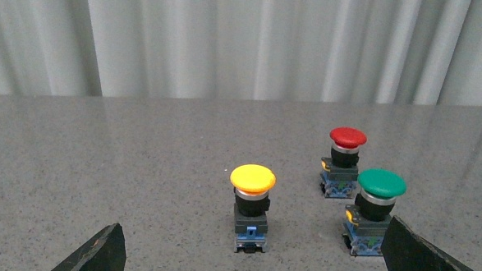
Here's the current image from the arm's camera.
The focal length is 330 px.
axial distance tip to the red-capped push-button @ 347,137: 0.23 metres
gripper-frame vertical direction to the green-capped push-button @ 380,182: down
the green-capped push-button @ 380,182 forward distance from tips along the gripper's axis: 0.15 metres
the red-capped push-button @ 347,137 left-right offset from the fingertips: 0.13 metres to the right
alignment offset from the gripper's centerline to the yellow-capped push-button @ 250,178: 0.02 metres to the right, 0.08 metres down
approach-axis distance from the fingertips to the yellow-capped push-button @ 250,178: 0.15 metres
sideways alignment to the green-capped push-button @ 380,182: 0.12 metres to the right
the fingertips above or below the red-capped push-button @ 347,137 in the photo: below
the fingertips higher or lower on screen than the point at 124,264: higher
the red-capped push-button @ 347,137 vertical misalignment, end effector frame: 0.08 metres down
